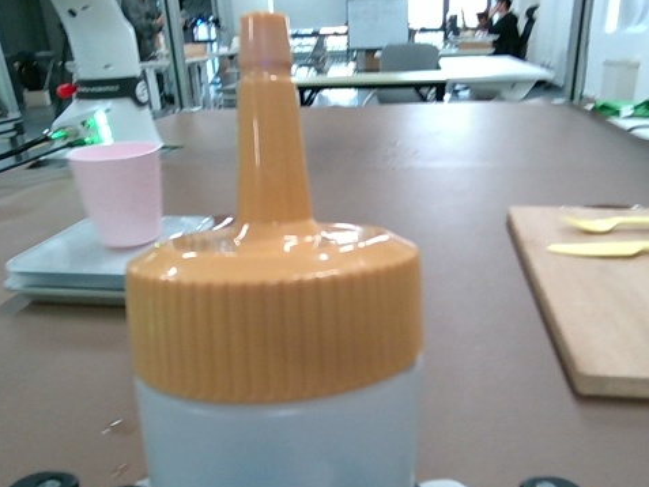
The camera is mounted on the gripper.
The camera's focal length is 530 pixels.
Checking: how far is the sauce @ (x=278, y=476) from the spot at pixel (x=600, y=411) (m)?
0.290 metres.

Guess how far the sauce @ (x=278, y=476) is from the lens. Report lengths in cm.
7.6 centimetres.

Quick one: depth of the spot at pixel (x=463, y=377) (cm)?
34.0 centimetres.

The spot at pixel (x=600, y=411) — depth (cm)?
30.1 centimetres.

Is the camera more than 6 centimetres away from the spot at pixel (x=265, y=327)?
Yes.

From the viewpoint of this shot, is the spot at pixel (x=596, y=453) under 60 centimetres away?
Yes.

